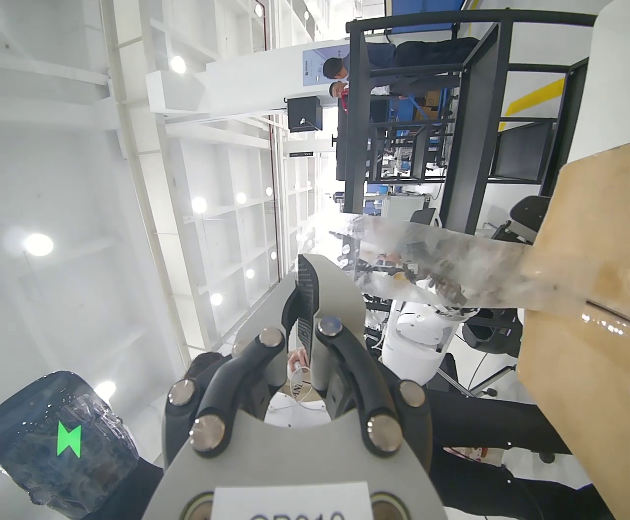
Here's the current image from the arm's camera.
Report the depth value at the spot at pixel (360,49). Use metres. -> Maybe 0.562 metres.
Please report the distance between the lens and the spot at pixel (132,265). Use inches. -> About 126.8 inches from the camera.
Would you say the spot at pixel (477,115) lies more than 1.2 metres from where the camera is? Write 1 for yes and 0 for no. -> 0
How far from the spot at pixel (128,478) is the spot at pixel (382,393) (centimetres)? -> 51.0 centimetres
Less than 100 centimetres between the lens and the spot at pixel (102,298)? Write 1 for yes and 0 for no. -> 0
